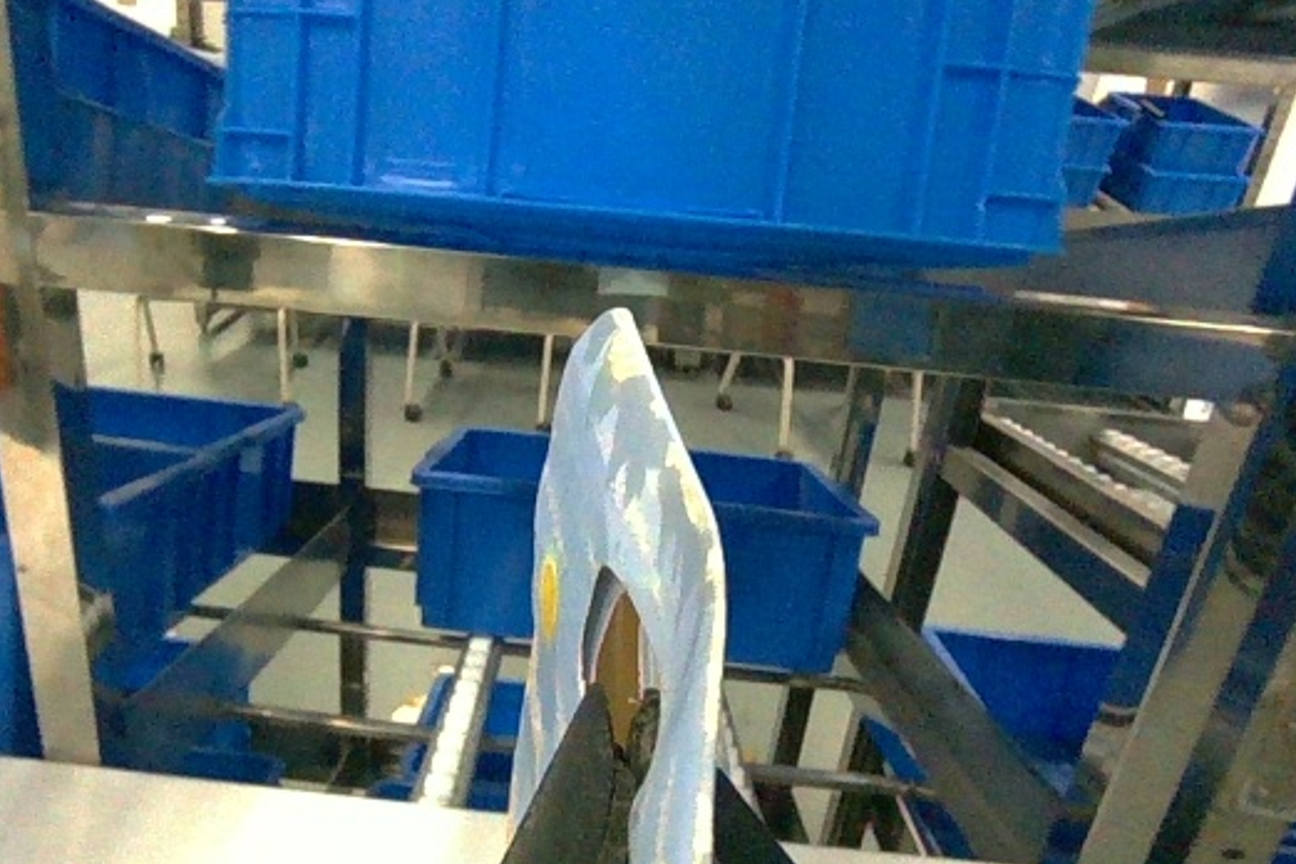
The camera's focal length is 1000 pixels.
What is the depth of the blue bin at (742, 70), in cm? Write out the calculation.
Real span ≈ 38.2 cm
Edges: (229, 70), (1078, 70)
Apparent span = 1078 - 229 = 849 px
Depth = focal length * real span / apparent span = 1000 * 38.2 / 849 = 45.0 cm
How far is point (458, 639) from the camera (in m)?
1.161
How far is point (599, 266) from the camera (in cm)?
46.8
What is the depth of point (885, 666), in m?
1.048
